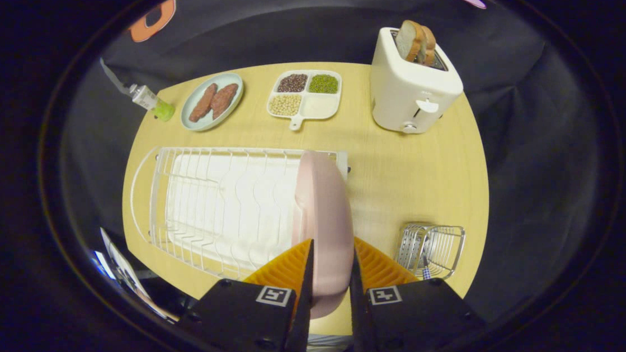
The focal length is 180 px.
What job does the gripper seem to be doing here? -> It seems to be putting a pink dish into the rack or taking it out.
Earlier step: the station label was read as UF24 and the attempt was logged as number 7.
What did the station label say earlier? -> It said UF24.
Are the camera and the spot at (416, 121) less than 0.4 m apart? Yes or no? -> yes
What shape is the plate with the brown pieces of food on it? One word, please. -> Oval
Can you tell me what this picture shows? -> A gripper with orange fingers holds a pale pink object above a light wooden table with a white rack, a toaster, a divided dish and a plate of food on it.
